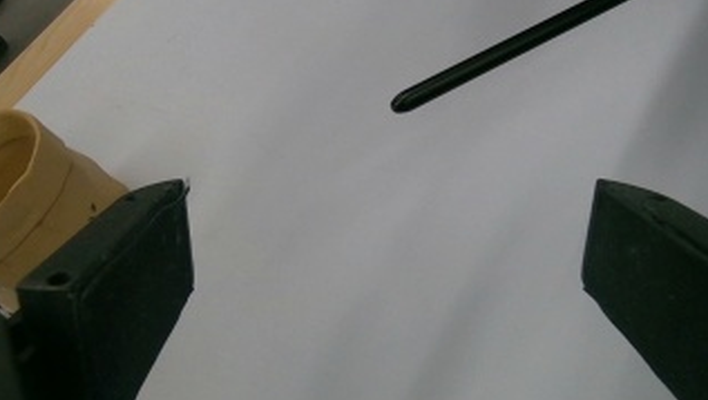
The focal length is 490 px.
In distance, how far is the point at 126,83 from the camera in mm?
329

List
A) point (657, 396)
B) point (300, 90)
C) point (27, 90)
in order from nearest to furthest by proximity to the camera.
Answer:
1. point (657, 396)
2. point (300, 90)
3. point (27, 90)

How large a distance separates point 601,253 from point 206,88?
265 millimetres

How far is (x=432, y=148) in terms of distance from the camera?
0.780 ft

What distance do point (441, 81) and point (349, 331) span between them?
4.78 inches

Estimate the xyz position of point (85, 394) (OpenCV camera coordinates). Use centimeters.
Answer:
(-3.5, 2.6, 6.4)

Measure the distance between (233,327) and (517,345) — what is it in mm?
123

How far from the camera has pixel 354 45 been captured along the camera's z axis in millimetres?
284

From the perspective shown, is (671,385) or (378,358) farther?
(378,358)

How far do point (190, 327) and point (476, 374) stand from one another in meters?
0.13

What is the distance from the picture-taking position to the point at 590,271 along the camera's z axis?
0.10 metres

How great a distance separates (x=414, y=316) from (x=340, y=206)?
0.210 ft

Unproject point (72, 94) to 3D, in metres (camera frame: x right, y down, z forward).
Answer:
(-0.205, -0.076, 0.341)

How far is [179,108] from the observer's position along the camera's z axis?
30.3cm

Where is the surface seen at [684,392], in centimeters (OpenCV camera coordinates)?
(5.1, 2.9, 7.7)

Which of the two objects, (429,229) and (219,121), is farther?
(219,121)

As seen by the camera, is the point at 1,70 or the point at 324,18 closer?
the point at 324,18

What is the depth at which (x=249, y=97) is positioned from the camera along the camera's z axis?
28.9 centimetres

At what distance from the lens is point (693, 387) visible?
7.5cm

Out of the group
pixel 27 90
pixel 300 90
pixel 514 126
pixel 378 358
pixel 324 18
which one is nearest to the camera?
pixel 378 358

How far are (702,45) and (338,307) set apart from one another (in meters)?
0.20

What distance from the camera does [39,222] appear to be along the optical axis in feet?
0.68

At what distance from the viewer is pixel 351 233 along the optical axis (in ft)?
0.75
